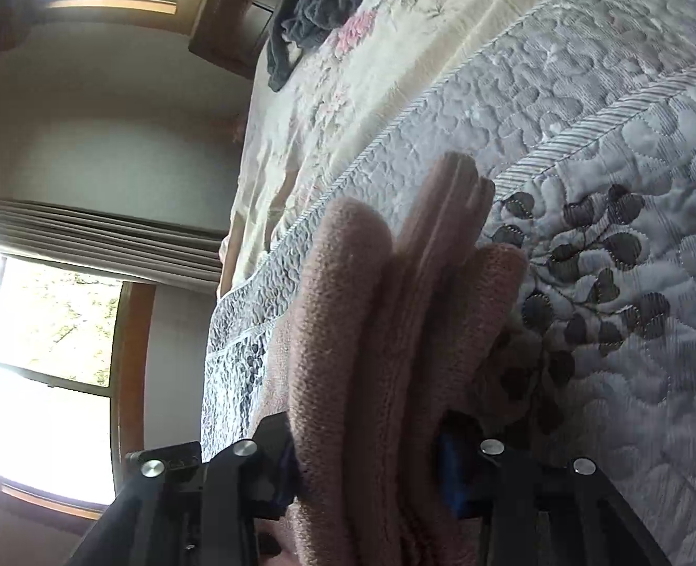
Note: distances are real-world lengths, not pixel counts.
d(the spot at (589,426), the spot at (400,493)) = 10.1 centimeters
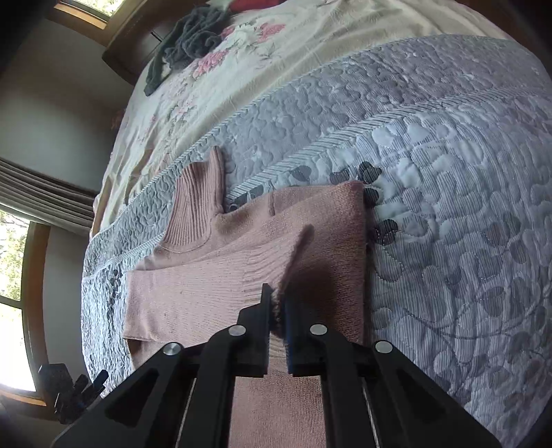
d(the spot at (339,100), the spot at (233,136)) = 18.5 centimeters
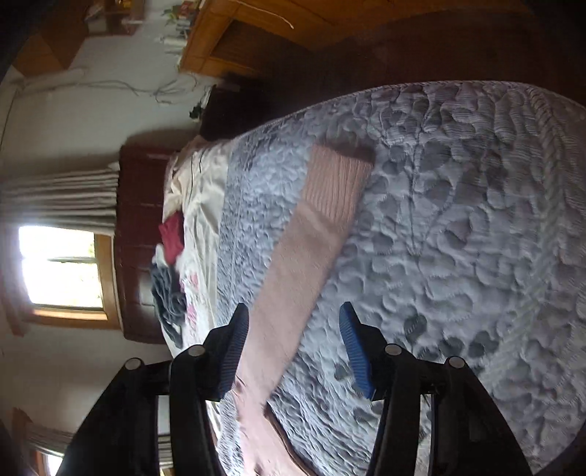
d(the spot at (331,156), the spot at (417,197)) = 12.3 centimeters
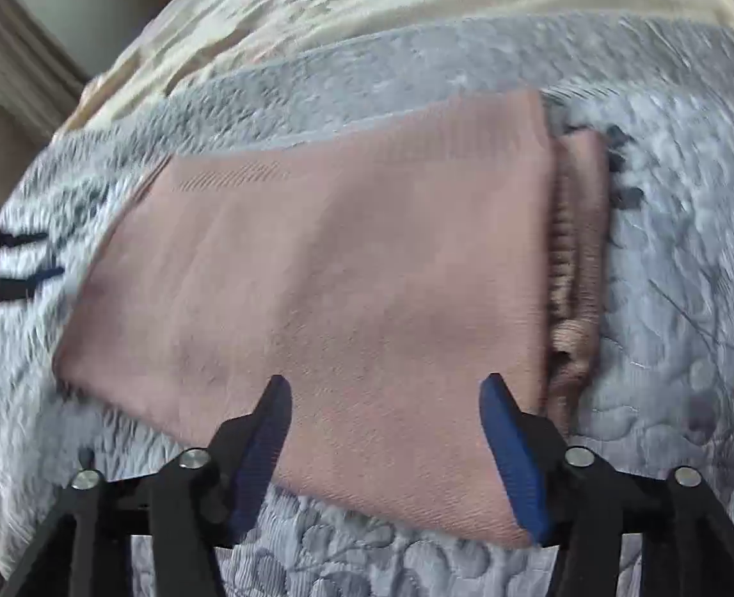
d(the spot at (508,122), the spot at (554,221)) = 9.0 centimeters
